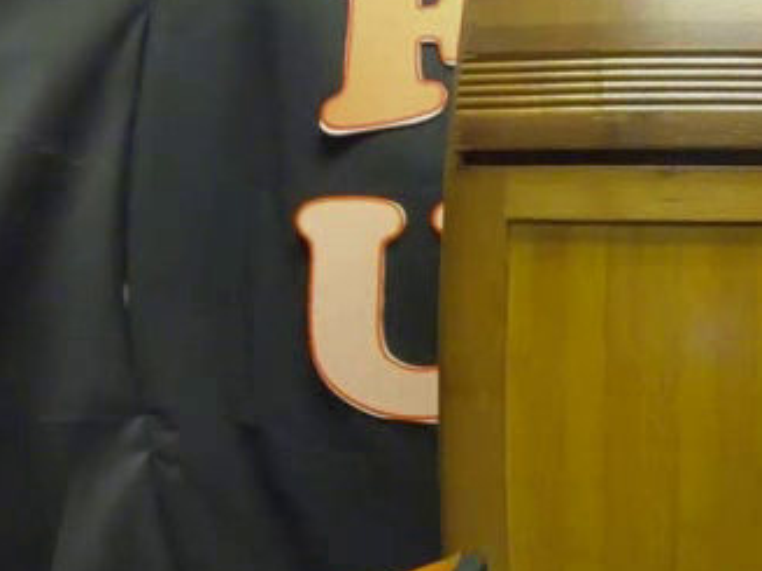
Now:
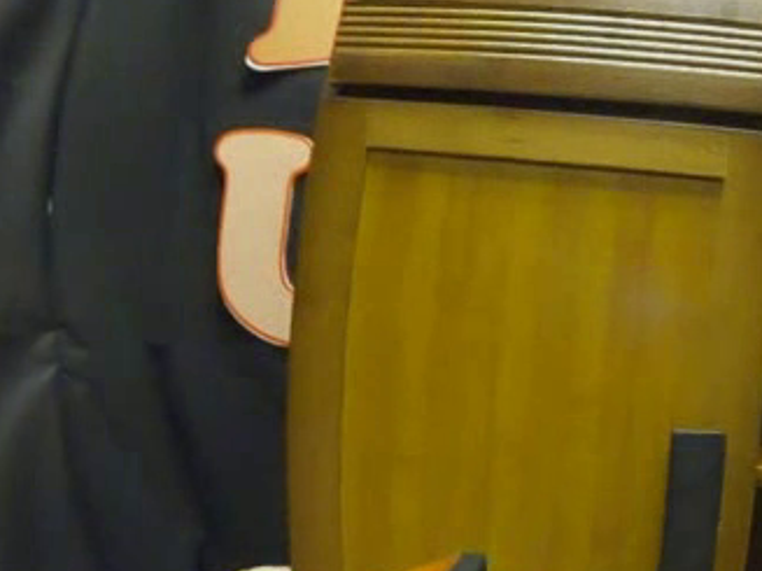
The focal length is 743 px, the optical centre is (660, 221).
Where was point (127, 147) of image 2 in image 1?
[201, 223]
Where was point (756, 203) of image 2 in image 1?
out of view
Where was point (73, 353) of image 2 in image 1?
[164, 434]
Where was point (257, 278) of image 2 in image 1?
[354, 349]
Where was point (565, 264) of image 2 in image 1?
[743, 330]
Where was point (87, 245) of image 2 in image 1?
[170, 323]
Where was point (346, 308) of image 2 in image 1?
[502, 395]
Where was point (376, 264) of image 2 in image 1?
[532, 346]
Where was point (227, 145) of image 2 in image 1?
[308, 215]
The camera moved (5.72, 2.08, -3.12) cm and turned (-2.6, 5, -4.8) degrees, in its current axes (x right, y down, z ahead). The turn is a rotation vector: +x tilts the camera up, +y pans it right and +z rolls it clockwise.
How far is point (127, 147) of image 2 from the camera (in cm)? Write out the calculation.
Same point in image 1: (201, 223)
Lens distortion: too large to triangulate
Estimated depth: about 84.1 cm
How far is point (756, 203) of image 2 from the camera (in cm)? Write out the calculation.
Same point in image 1: out of view, so can't triangulate
Estimated depth: about 41.7 cm
